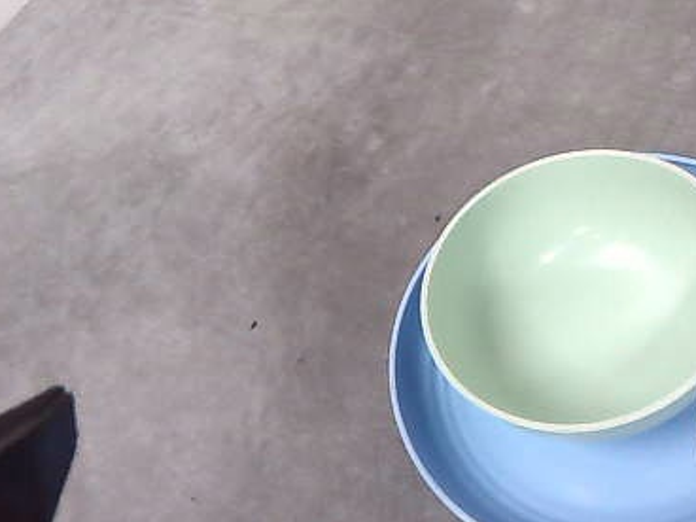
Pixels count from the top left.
**Question:** Along the gripper's pointing axis, does a displacement of 0.37 meters bring the fingertips beyond the plane level with the bowl at (587, 292)?
1. No
2. Yes
**Answer:** 2. Yes

**Question:** Would you say the claw sits to the right of the bowl at (587, 292)?
1. Yes
2. No
**Answer:** 2. No

